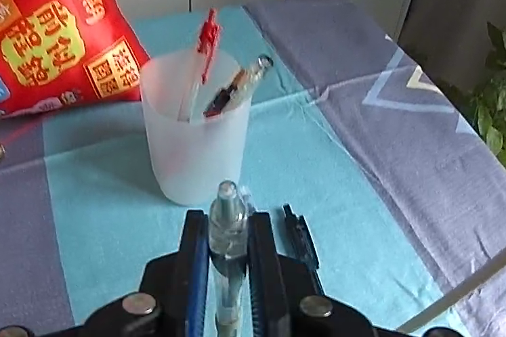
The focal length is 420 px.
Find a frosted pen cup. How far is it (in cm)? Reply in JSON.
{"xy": [195, 155], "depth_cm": 26.8}
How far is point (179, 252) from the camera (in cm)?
9.8
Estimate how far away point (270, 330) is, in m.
0.07
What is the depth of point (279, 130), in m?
0.37
